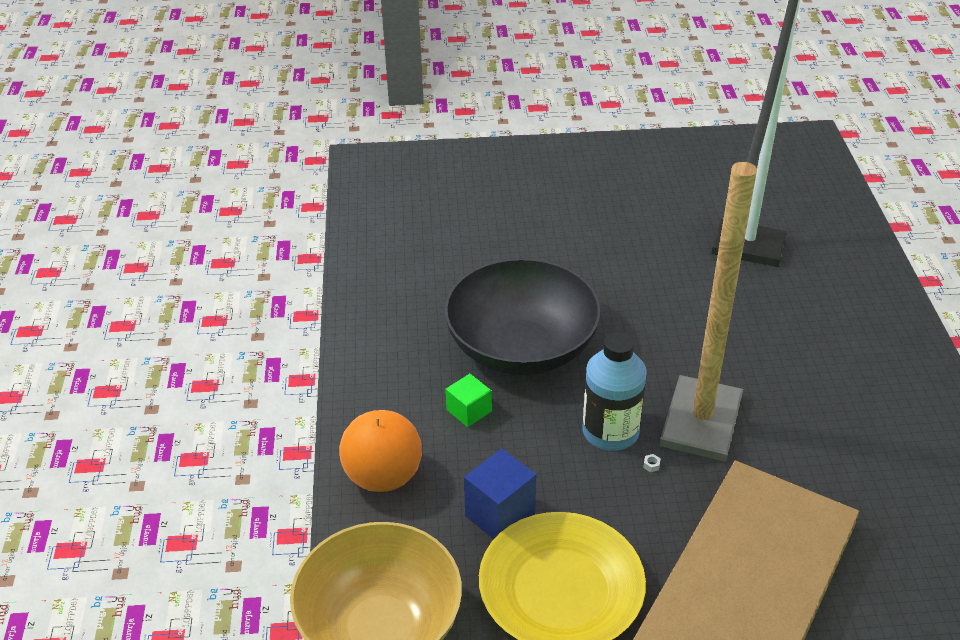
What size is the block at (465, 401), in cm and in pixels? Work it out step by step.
True span ≈ 4.9 cm
Endpoints: (450, 412), (487, 387)
Apparent span = √((487 - 450)² + (412 - 387)²) = 45 px
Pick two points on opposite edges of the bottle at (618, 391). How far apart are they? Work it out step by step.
True span ≈ 5.9 cm
Endpoints: (585, 388), (643, 394)
Apparent span = √((643 - 585)² + (394 - 388)²) = 58 px
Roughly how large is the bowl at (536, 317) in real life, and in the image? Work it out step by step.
True span ≈ 17.6 cm
Endpoints: (445, 317), (599, 317)
Apparent span = 599 - 445 = 154 px
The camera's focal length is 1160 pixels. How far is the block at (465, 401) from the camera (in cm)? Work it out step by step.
Distance from the camera = focal length × true span / apparent span = 1160 × 4.9 / 45 = 126.3 cm
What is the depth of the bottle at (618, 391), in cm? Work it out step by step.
Distance from the camera = focal length × true span / apparent span = 1160 × 5.9 / 58 = 118.0 cm
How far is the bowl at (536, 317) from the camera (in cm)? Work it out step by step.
Distance from the camera = focal length × true span / apparent span = 1160 × 17.6 / 154 = 132.6 cm
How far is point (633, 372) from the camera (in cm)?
116.9
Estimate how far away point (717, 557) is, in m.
1.094
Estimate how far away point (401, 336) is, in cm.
136.2
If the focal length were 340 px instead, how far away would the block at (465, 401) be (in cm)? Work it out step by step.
Distance from the camera = focal length × true span / apparent span = 340 × 4.9 / 45 = 37.0 cm
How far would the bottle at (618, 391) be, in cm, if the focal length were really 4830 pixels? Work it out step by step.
Distance from the camera = focal length × true span / apparent span = 4830 × 5.9 / 58 = 491.3 cm
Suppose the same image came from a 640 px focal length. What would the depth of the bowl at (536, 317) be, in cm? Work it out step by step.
Distance from the camera = focal length × true span / apparent span = 640 × 17.6 / 154 = 73.1 cm
